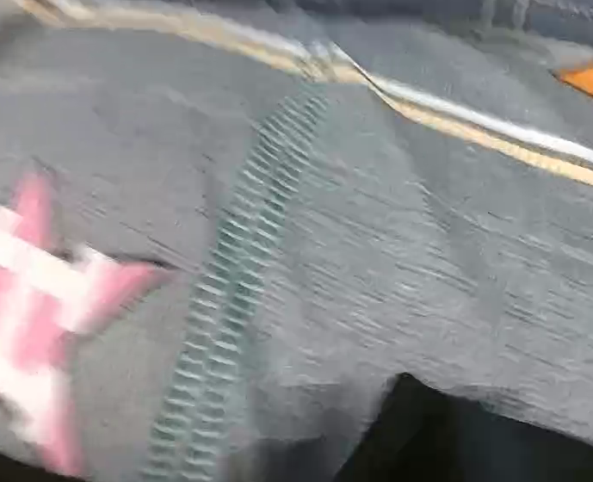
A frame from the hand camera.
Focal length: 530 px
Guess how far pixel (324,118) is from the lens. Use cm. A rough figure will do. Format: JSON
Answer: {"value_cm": 17}
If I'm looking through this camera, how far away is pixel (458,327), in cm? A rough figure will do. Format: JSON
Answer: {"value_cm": 14}
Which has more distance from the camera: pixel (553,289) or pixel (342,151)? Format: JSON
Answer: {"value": "pixel (342,151)"}
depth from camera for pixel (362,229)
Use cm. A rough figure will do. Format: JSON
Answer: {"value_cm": 15}
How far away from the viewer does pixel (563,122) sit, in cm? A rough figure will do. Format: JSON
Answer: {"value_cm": 18}
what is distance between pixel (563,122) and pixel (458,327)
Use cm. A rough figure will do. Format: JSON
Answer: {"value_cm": 10}
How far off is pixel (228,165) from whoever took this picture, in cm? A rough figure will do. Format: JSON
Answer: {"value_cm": 16}
